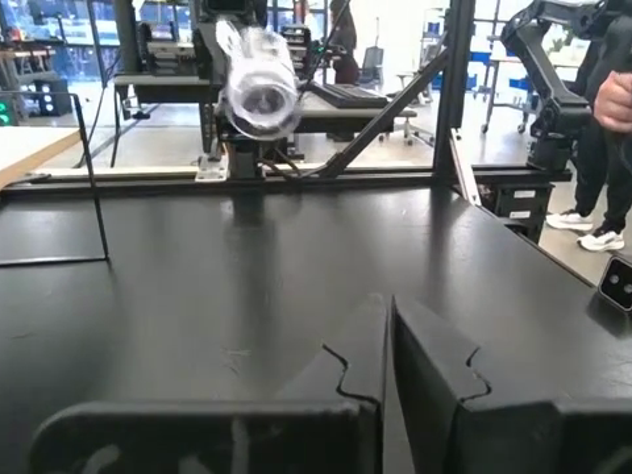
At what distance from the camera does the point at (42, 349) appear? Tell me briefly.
Somewhere near 362 millimeters.
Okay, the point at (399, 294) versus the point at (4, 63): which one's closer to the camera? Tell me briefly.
The point at (399, 294), by the look of it.
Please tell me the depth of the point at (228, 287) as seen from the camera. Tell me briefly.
449 millimeters, roughly.
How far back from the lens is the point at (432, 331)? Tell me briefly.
Close to 81 millimeters.
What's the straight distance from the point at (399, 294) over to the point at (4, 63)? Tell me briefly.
Estimated: 4838 millimeters.
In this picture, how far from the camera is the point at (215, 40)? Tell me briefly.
Looks like 459 millimeters.
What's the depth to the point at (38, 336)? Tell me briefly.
About 379 millimeters.
